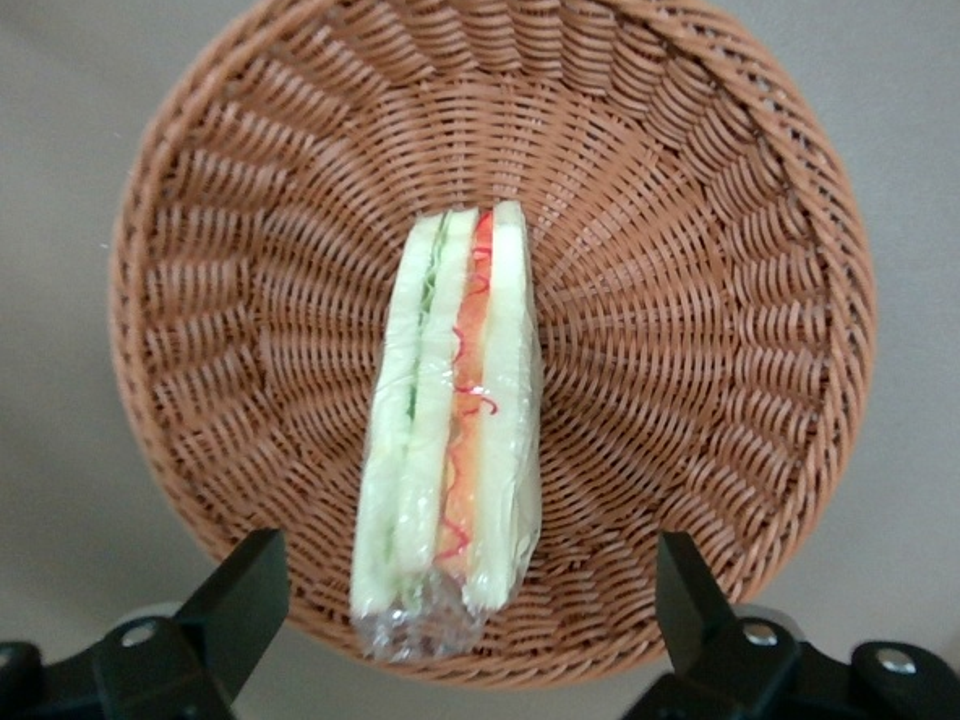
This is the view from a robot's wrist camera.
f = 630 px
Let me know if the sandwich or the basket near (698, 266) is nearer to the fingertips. The sandwich
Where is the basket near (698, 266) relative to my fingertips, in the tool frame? Right 3.4 inches; up 2.6 inches; forward 4.6 inches
